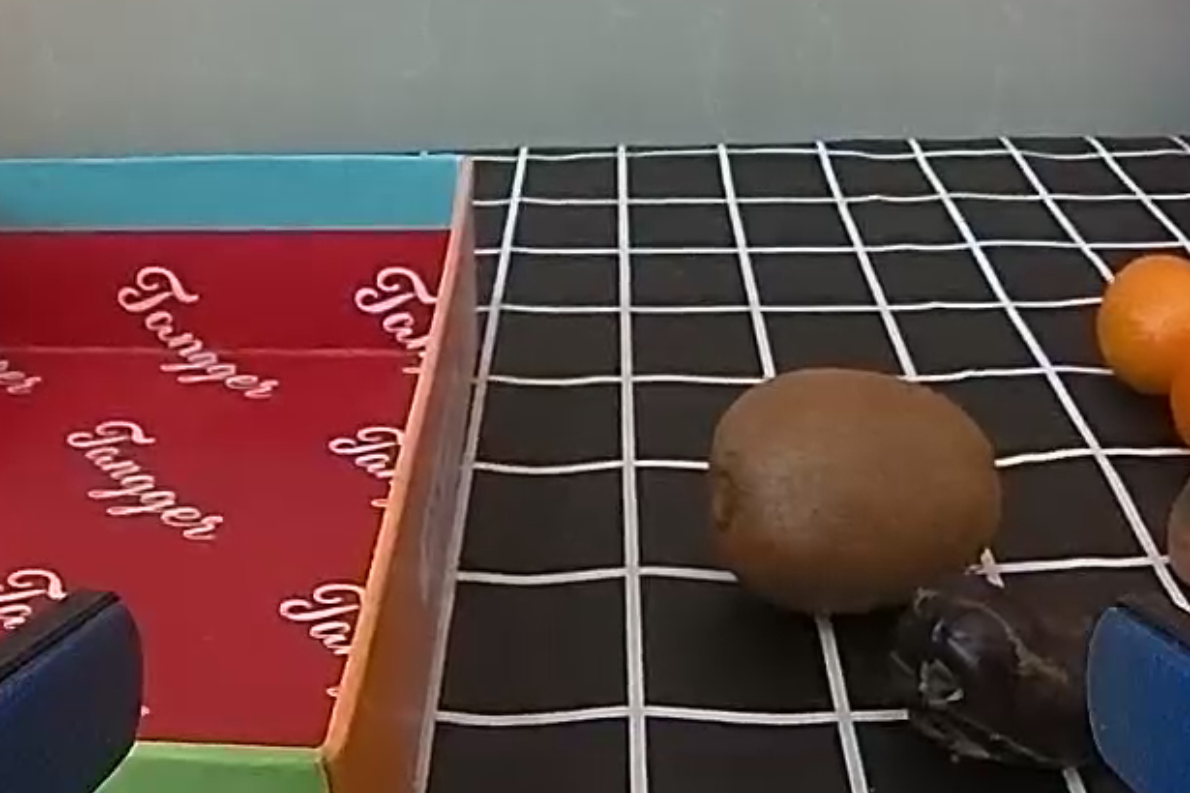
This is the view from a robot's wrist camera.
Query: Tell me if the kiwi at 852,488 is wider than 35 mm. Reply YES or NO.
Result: YES
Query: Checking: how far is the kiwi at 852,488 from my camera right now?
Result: It's about 264 mm away.
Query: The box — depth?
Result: That's 368 mm.
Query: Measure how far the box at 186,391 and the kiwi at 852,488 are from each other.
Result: About 188 mm apart.
